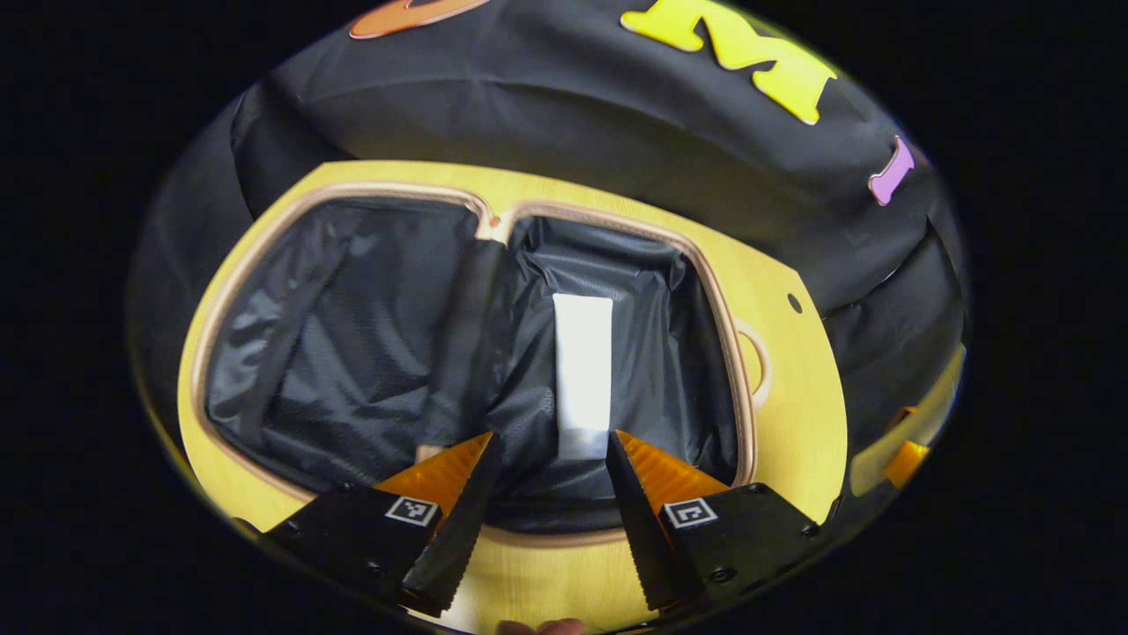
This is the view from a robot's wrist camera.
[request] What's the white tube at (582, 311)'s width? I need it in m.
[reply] approximately 0.043 m
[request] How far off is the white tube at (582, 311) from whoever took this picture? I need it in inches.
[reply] approximately 10.4 in
